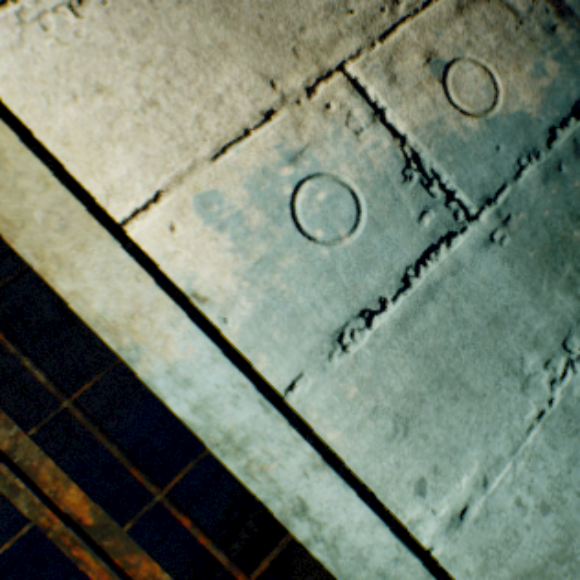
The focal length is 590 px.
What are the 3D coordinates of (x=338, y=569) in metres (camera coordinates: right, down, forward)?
(0.08, 0.43, 0.93)

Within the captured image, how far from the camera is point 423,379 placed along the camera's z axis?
0.91m

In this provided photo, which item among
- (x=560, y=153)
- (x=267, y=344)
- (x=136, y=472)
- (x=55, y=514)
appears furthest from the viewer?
(x=136, y=472)

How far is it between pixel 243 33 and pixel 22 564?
403cm

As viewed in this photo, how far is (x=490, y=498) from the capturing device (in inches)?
35.5

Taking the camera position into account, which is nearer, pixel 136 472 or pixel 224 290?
pixel 224 290

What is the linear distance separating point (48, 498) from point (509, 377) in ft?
3.41

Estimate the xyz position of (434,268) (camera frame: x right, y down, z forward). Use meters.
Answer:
(0.24, -0.04, 0.95)

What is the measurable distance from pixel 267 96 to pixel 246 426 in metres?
0.51

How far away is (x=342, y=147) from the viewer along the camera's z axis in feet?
3.13

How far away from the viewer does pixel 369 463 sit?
0.89m

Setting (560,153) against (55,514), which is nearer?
(560,153)

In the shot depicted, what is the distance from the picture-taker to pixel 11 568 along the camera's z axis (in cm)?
398

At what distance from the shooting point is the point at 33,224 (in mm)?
912

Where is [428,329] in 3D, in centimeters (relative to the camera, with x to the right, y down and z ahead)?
(23, 6, 93)

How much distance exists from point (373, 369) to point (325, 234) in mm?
224

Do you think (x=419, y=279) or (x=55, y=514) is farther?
(x=55, y=514)

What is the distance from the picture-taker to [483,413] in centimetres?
92

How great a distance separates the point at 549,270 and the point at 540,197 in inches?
5.4

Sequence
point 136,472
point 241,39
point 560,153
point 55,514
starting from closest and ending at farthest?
point 241,39 < point 560,153 < point 55,514 < point 136,472

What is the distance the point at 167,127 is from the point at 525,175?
614 millimetres

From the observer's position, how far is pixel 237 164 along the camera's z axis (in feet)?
3.01

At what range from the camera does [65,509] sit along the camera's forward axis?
1.42 m
